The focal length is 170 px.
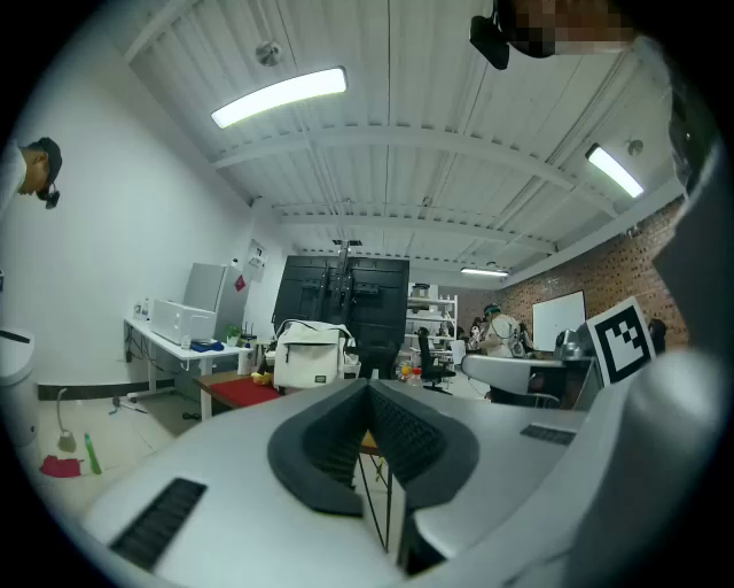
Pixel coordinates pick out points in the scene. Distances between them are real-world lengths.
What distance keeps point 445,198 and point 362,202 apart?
50.85 inches

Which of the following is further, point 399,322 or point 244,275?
point 244,275

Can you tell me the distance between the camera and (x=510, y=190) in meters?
1.802

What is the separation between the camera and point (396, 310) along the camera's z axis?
1.398 meters

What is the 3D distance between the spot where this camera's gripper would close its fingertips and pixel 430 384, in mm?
3547

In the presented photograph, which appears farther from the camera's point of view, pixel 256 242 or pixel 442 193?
pixel 256 242

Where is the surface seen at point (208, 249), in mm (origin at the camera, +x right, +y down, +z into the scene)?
(-2071, -548, 1760)

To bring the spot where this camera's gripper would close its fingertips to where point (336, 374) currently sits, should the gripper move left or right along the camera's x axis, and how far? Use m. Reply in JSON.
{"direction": "left", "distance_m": 0.135}

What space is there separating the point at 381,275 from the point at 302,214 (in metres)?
2.466

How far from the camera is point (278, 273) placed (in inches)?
128.54

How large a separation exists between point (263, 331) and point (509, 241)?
497.2 centimetres

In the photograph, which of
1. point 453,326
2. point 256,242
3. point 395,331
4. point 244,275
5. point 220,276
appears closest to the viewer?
point 395,331

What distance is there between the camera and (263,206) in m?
2.554

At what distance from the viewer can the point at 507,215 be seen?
7.554 feet

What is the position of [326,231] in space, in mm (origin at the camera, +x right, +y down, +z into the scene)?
(-875, -1304, 3570)

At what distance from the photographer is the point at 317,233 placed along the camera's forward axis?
3.679 meters

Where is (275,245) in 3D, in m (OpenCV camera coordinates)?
(-1.771, -0.907, 3.086)

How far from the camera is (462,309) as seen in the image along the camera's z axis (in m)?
4.827

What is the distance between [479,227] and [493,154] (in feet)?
5.823

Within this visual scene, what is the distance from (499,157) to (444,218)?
1.518 m

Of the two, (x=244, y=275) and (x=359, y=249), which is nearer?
(x=244, y=275)

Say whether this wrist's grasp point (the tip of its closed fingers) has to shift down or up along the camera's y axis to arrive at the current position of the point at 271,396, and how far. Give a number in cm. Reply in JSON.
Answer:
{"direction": "down", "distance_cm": 38.2}

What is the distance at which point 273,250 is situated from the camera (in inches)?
119.03

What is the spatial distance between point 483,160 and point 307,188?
2449mm

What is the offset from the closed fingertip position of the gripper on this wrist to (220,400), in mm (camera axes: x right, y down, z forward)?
(-546, 347, 352)

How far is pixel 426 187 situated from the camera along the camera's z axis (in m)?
2.167

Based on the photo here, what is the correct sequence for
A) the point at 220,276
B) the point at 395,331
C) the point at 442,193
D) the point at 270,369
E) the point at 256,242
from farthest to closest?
1. the point at 256,242
2. the point at 442,193
3. the point at 220,276
4. the point at 395,331
5. the point at 270,369
